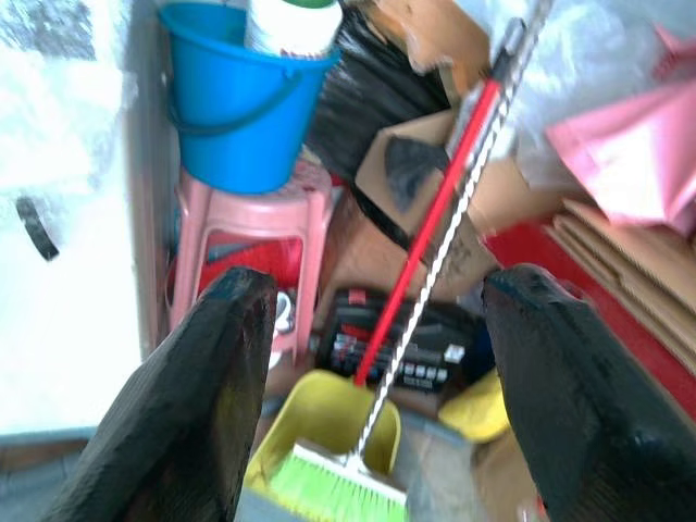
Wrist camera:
* **farther from viewpoint the point at x=570, y=123 vs the point at x=302, y=358:** The point at x=302, y=358.
* **farther from viewpoint the point at x=649, y=239 vs the point at x=555, y=91:** The point at x=555, y=91.
* **farther from viewpoint the point at x=506, y=252 vs the point at x=437, y=243:** The point at x=437, y=243.
* **est. distance the point at x=506, y=252 to the point at x=302, y=358:** 57.7 centimetres.
* **the point at x=163, y=114 camera depth:** 67.8 centimetres.
* **d(the point at x=649, y=239, the point at x=555, y=91):** 29.2 centimetres.
